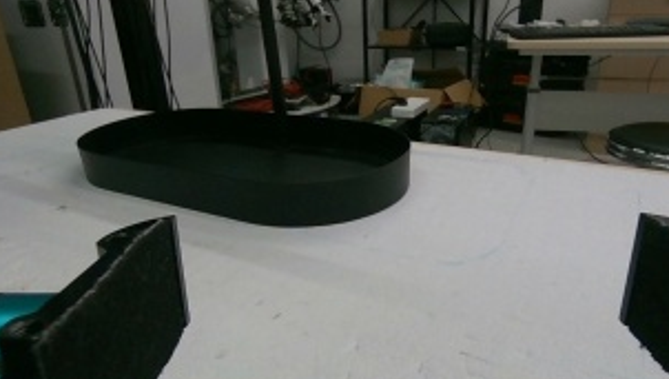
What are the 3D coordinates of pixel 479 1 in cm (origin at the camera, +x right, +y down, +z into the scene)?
(86.9, -112.0, 289.9)

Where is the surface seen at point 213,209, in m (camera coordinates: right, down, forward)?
(-0.080, 0.014, 0.325)

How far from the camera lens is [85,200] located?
1.188ft

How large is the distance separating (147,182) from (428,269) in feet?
0.708

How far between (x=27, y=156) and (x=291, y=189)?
0.325 m

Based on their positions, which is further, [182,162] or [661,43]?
[661,43]

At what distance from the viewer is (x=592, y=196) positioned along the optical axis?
0.327 metres

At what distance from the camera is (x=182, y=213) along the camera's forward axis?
330 millimetres

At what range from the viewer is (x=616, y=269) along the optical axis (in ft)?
0.780

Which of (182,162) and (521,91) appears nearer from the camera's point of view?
(182,162)

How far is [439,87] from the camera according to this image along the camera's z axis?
2.773 meters

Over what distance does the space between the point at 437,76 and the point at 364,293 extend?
8.928 ft

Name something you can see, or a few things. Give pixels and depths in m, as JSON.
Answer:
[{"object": "tray", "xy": [249, 189], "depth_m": 0.304}]

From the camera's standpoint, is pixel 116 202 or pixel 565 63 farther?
pixel 565 63

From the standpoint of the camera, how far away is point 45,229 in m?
0.318

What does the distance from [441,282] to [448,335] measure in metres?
0.041

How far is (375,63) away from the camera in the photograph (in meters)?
3.386

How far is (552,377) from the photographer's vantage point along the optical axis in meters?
0.171
